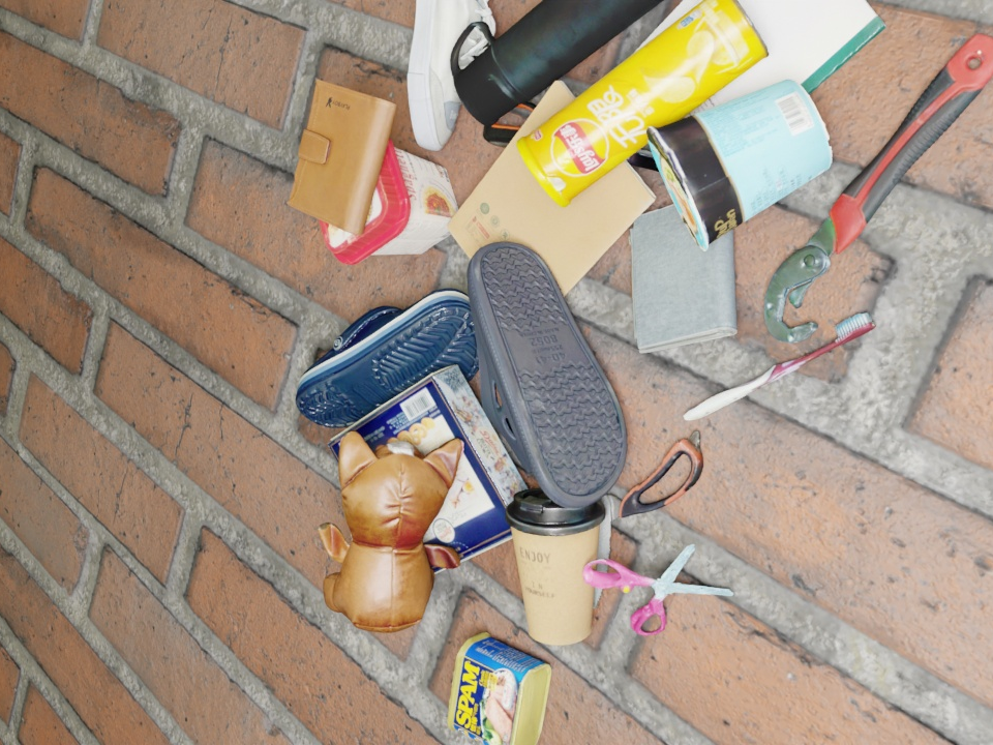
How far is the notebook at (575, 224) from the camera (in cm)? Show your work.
Edges: (573, 95), (449, 230)
Real size across the line of sight ~ 17.7 cm
Size in pixels = sqrt((573 - 449)**2 + (230 - 95)**2) = 183 px
Focal length ~ 950 px
Depth = focal length * real size / size in pixels = 950 * 17.7 / 183 = 91.9 cm
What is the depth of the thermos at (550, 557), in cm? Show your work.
Edges: (540, 489), (540, 643)
Real size across the line of sight ~ 14.4 cm
Size in pixels = 643 - 489 = 154 px
Depth = focal length * real size / size in pixels = 950 * 14.4 / 154 = 88.8 cm
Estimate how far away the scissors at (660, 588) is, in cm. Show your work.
Edges: (583, 569), (733, 595)
Real size across the line of sight ~ 13.6 cm
Size in pixels = sqrt((733 - 583)**2 + (595 - 569)**2) = 152 px
Depth = focal length * real size / size in pixels = 950 * 13.6 / 152 = 85.0 cm
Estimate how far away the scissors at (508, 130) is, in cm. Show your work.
Edges: (482, 138), (647, 148)
Real size across the line of sight ~ 16.0 cm
Size in pixels = sqrt((647 - 482)**2 + (148 - 138)**2) = 165 px
Depth = focal length * real size / size in pixels = 950 * 16.0 / 165 = 92.1 cm
